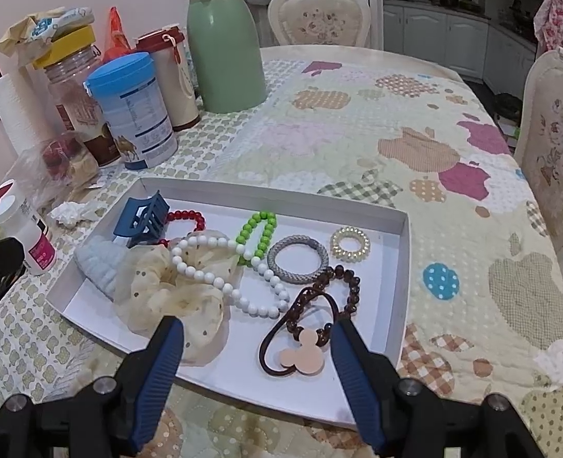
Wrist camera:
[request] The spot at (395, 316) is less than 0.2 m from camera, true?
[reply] no
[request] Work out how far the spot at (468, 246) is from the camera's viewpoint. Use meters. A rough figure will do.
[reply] 0.31 m
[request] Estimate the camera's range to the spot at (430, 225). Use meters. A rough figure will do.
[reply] 0.33 m
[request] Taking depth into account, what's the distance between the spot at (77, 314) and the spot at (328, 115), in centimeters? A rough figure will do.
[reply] 48 cm
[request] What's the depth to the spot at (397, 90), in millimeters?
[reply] 593 mm
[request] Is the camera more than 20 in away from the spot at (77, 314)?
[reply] no
